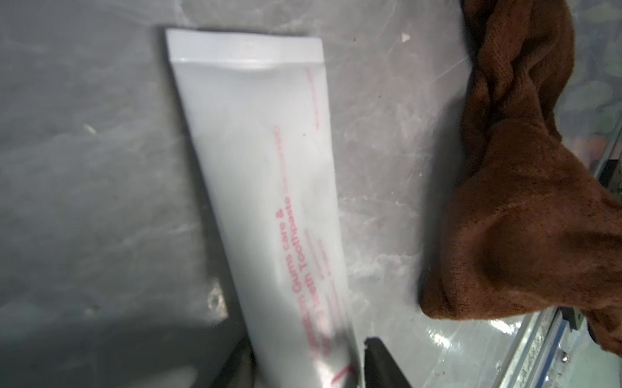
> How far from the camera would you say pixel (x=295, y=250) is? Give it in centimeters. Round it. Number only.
9
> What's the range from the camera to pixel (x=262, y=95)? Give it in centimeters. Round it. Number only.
9
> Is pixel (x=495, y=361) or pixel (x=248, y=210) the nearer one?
pixel (x=248, y=210)
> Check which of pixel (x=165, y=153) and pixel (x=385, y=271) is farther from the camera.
pixel (x=385, y=271)
